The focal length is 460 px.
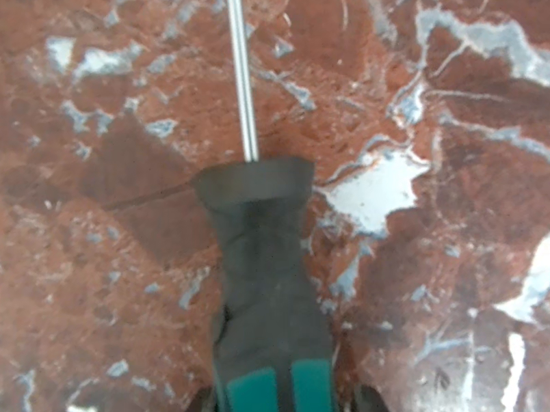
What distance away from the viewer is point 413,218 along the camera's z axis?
0.320 feet

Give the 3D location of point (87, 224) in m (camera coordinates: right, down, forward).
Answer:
(-0.040, 0.003, 0.099)

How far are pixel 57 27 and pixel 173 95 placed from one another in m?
0.03

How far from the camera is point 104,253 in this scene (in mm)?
100

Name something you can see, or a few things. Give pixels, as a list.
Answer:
- screwdriver [271, 301]

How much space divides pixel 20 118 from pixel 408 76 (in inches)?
3.20

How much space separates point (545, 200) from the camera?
0.316 feet

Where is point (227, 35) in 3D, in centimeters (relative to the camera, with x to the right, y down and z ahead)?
(-1.0, -3.3, 9.3)

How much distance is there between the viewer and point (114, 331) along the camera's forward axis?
0.10 m

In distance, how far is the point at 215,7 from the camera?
9.2 cm

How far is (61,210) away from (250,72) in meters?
0.05

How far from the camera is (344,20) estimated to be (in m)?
0.09

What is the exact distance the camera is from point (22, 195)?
0.10m

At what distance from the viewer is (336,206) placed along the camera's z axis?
9.8cm
